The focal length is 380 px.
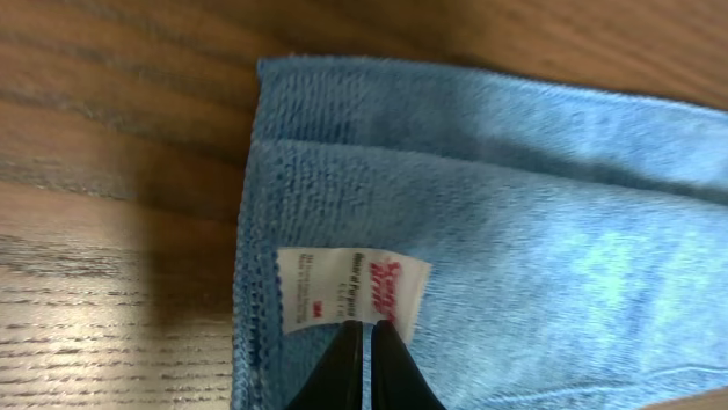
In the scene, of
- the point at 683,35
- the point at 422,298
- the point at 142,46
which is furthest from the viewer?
the point at 683,35

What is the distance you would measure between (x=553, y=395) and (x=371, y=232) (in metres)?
0.09

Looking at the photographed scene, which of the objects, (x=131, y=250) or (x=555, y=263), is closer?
(x=131, y=250)

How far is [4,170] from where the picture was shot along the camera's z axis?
0.08 metres

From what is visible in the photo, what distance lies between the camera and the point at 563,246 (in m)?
0.12

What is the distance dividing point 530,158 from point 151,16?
114 millimetres

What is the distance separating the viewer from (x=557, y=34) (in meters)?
0.13

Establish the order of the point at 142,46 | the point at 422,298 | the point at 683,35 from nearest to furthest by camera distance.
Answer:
the point at 142,46
the point at 422,298
the point at 683,35

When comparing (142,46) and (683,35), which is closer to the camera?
(142,46)

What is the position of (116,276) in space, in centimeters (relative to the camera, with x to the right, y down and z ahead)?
(-6.0, 1.7, 9.0)

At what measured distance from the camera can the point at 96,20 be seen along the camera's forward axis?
82 mm

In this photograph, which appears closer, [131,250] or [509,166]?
[131,250]

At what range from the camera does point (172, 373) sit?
3.87 inches

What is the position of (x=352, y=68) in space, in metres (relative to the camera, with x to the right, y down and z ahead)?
(-0.003, -0.036, 0.101)

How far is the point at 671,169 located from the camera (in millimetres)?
147

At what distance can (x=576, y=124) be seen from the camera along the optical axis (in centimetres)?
12.9

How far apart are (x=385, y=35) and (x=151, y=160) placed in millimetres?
69

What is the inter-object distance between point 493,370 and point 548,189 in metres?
0.06

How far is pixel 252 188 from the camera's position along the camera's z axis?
9.4 cm

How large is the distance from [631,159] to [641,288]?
49 millimetres

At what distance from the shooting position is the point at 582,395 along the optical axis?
13.6 centimetres

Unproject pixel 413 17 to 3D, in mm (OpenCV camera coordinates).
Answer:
(14, -53, 107)

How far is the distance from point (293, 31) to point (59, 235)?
74 millimetres
